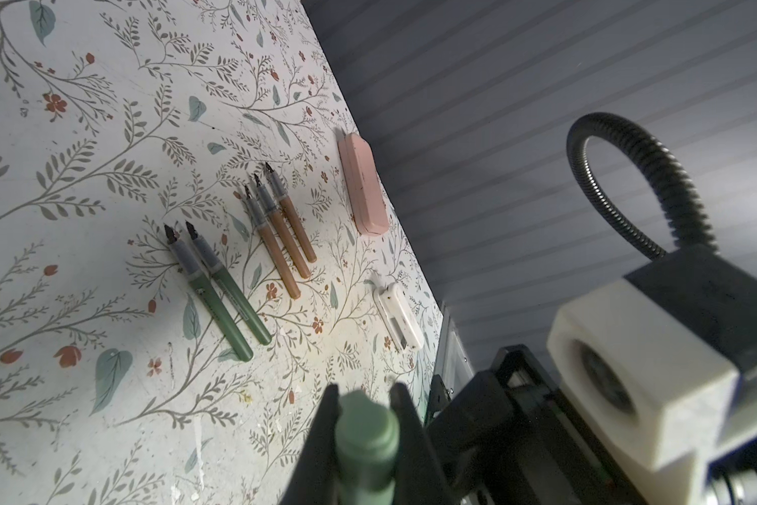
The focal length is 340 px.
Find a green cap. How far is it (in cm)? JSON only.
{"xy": [365, 434], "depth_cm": 6.8}
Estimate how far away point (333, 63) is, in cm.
71.9
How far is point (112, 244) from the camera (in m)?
0.227
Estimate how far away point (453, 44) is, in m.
0.638
